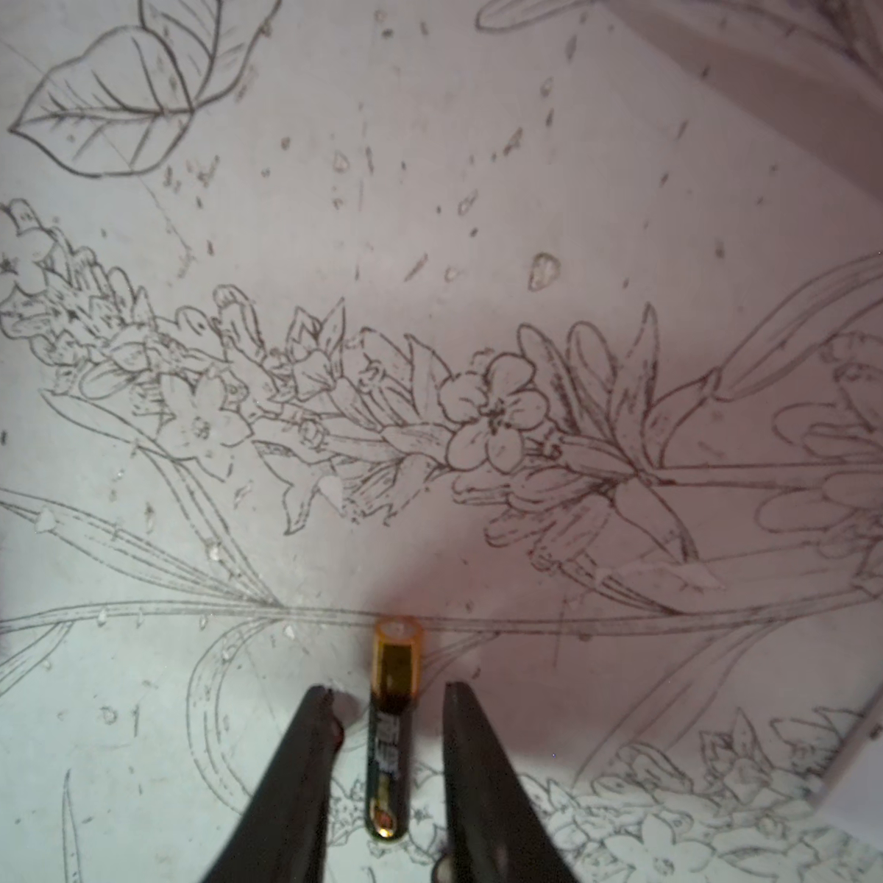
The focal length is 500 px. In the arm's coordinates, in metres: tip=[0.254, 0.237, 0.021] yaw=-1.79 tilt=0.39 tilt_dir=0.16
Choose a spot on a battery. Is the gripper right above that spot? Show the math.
Battery: at (391, 735)
Going straight down, the gripper lands at: (392, 697)
Offset right in the image ≈ 0.000 m
Offset up in the image ≈ -0.008 m
Image right, in the arm's axes = (cos(yaw), sin(yaw)) = (cos(-1.79), sin(-1.79)) = (-0.217, -0.976)
Image up, in the arm's axes = (-sin(yaw), cos(yaw)) = (0.976, -0.217)
Move = offset right · image right + offset up · image up = 0.000 · (-0.217, -0.976) + (-0.008) · (0.976, -0.217) = (-0.008, 0.002) m
New position = tip + move = (0.254, 0.237) + (-0.008, 0.002) = (0.246, 0.239) m
Length of the move = √((-0.008)² + 0.002²) = 0.008 m
Lined up (within 0.02 m)? 0.008 < 0.02, so yes
